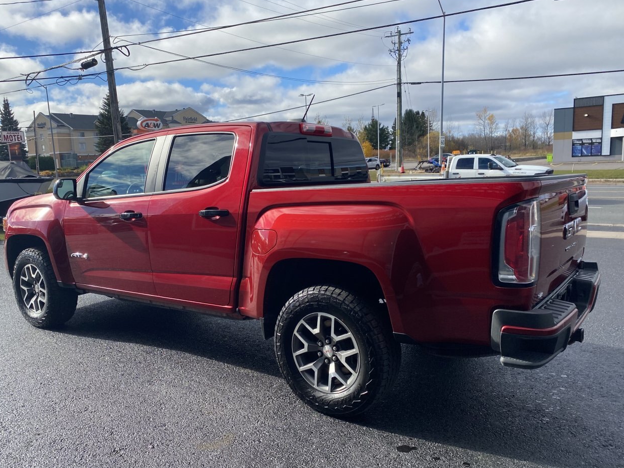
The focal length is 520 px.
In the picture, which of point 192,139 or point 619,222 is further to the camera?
point 619,222

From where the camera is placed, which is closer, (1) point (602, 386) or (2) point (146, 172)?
(1) point (602, 386)

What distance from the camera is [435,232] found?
2.86 metres

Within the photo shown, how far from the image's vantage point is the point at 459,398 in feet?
12.2

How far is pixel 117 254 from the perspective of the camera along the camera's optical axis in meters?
4.66

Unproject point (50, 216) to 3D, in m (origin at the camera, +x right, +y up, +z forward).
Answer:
(-2.64, 0.18, 5.21)

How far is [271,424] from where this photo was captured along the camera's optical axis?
337 centimetres

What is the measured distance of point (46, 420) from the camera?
137 inches

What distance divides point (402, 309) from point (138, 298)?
2612mm

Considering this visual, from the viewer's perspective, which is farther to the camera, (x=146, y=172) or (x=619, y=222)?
(x=619, y=222)

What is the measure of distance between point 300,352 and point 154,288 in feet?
5.27

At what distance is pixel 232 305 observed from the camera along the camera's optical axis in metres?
3.92

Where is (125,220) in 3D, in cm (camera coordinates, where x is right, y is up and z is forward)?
(-162, 12, 450)

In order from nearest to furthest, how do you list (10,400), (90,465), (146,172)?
(90,465) < (10,400) < (146,172)

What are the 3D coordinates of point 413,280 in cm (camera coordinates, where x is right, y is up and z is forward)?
(58, -27, 298)

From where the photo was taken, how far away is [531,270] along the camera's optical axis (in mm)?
2750

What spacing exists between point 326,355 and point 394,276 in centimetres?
80

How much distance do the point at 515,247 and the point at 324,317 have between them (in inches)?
51.1

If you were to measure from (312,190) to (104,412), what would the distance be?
6.93 feet

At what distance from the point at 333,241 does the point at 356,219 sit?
0.69 feet

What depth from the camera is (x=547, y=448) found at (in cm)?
303

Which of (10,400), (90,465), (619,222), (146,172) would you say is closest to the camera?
(90,465)

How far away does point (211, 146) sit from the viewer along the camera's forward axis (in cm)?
414
